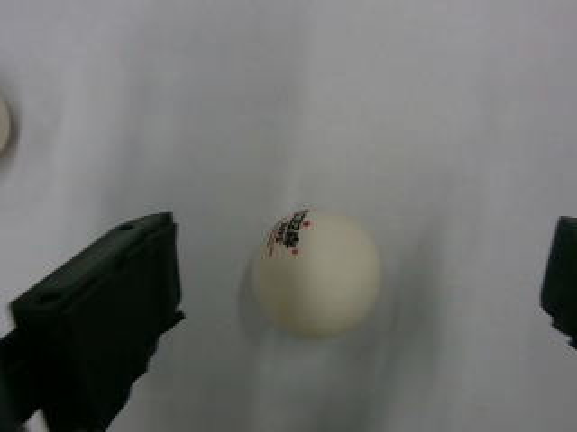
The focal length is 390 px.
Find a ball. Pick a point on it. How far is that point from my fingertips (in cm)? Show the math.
Where the fingertips would meet: at (357, 242), depth ≈ 11.4 cm
Ball: at (318, 270), depth ≈ 10.7 cm
Forward = object depth − fingertip depth = 10.7 − 11.4 = -0.7 cm
Right of the fingertips ≈ -1.1 cm
Down from the fingertips ≈ 0.7 cm
Straight-line distance = √(forward² + right² + down²) = √((-0.7)² + (-1.1)² + 0.7²) = 1.5 cm
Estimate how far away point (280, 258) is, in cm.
10.9
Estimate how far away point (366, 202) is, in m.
0.144
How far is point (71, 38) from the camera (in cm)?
15.0
